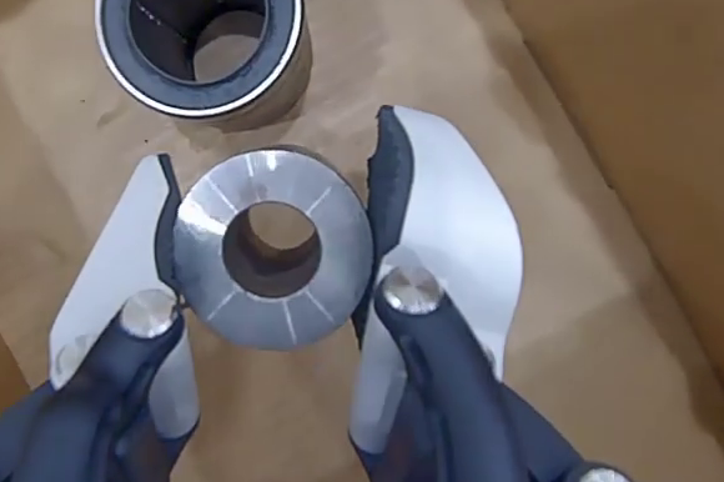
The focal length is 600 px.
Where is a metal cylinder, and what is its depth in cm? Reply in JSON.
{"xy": [200, 21], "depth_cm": 19.5}
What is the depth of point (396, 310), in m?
0.08
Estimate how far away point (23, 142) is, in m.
0.22
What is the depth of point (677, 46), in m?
0.13
